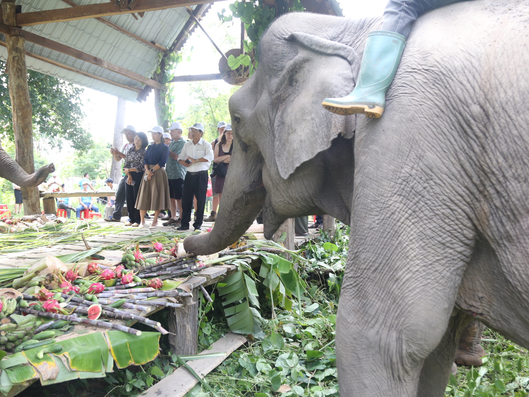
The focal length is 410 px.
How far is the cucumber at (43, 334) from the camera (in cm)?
225.0
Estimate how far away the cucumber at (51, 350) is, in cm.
208.8
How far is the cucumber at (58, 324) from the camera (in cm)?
242.2
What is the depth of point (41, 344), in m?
2.12
